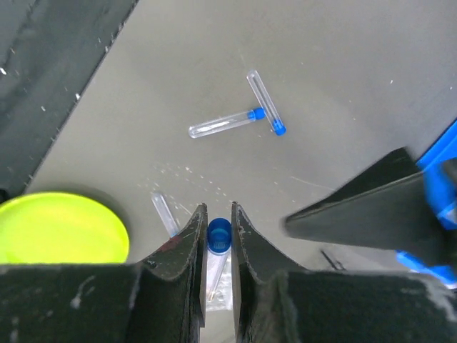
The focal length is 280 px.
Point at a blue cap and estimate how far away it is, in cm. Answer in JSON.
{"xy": [219, 228], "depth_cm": 13.6}
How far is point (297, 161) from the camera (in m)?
0.375
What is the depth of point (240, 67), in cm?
29.4
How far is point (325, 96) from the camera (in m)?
0.339
